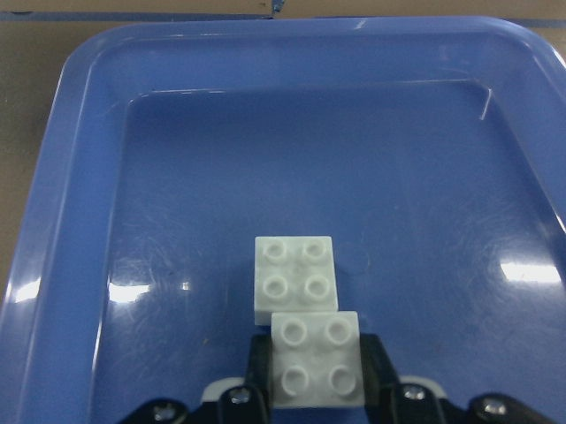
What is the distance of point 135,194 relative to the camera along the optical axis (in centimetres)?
20.3

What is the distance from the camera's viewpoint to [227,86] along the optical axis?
0.798 ft

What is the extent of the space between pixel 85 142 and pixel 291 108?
0.365 feet

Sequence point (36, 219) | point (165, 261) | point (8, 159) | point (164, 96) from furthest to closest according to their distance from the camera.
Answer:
point (164, 96), point (8, 159), point (165, 261), point (36, 219)

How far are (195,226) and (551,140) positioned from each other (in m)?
0.186

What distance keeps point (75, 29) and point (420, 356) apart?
28.4 centimetres

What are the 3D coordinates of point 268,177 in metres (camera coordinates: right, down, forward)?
(-0.008, -0.018, 0.212)

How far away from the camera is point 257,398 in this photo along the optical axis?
0.370ft

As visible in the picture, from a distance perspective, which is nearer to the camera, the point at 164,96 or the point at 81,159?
the point at 81,159

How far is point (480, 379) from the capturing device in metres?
0.164

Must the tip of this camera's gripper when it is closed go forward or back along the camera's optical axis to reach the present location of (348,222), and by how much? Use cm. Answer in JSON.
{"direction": "forward", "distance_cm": 4.0}

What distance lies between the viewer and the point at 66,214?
169 millimetres

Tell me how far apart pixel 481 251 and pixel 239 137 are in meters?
0.136

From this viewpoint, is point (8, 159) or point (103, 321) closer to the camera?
point (103, 321)

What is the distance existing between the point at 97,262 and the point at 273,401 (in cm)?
9.8

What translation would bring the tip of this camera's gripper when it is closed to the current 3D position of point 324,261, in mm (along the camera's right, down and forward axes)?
(4, -38, 6)

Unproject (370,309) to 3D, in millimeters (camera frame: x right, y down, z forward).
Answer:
(37, 42, 177)

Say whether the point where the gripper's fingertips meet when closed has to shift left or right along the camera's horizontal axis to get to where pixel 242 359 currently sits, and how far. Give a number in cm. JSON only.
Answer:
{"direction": "left", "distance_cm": 2.9}

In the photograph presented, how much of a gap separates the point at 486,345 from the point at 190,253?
0.133 meters

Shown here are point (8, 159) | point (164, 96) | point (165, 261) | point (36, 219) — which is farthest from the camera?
point (164, 96)

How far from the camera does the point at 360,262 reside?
18.9cm

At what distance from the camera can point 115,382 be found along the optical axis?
158 millimetres

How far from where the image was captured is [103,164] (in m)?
0.204

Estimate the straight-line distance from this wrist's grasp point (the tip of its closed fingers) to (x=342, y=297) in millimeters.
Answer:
31

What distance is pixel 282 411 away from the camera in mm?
155

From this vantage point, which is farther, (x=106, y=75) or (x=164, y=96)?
(x=164, y=96)

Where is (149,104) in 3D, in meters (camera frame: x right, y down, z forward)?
(-0.077, -0.062, 0.236)
